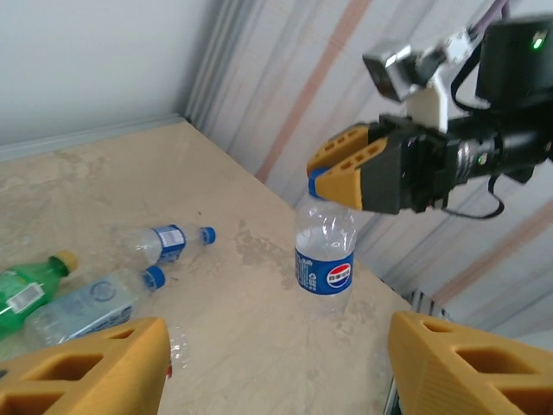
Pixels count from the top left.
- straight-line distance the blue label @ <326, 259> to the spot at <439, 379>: 23 cm
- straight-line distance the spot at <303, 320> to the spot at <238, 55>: 62 cm
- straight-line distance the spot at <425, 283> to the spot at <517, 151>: 58 cm
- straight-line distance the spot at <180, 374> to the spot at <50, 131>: 56 cm
